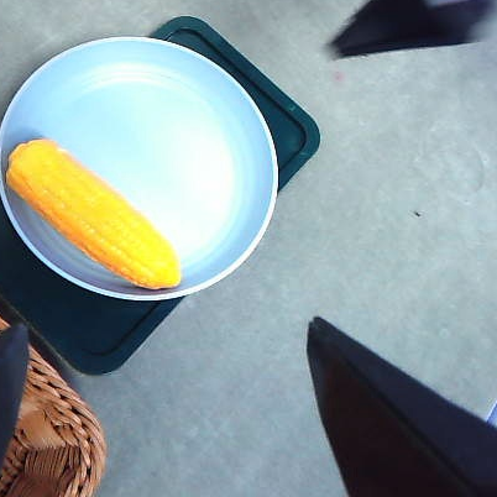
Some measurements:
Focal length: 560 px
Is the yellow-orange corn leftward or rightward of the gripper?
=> Left
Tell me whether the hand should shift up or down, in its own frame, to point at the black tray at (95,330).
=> Down
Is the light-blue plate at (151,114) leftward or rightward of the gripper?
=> Left
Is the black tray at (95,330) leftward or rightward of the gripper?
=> Left
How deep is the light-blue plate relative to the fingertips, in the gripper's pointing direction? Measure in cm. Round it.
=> 33 cm
